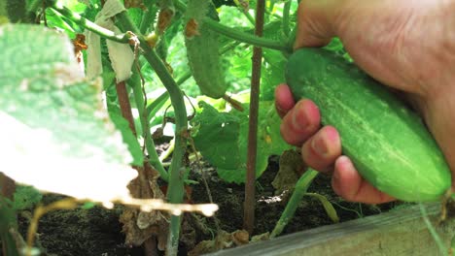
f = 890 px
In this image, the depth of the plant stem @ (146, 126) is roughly 35.1 in.
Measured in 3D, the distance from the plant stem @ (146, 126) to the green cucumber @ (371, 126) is 8.8 in.
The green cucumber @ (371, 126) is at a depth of 32.4 in.
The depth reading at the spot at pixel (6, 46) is 23.3 in.
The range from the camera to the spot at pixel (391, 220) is 37.2 in.
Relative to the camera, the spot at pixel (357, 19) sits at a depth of 33.7 in.
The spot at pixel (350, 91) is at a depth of 33.2 in.
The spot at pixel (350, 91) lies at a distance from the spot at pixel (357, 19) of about 2.8 in.
